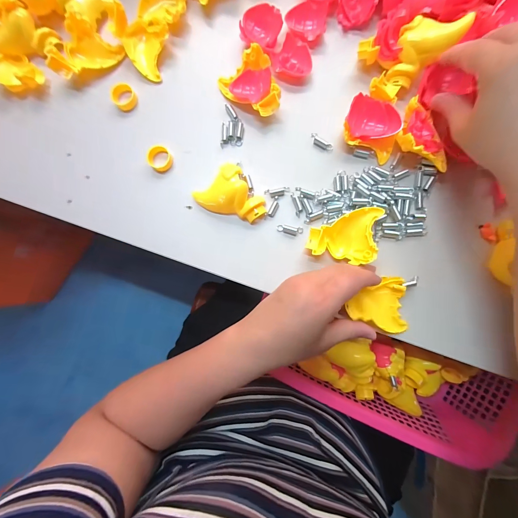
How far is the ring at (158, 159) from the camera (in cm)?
29.1
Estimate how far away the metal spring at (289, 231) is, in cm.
28.3
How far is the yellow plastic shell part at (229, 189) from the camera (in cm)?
28.0
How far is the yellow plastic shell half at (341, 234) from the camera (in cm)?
26.5
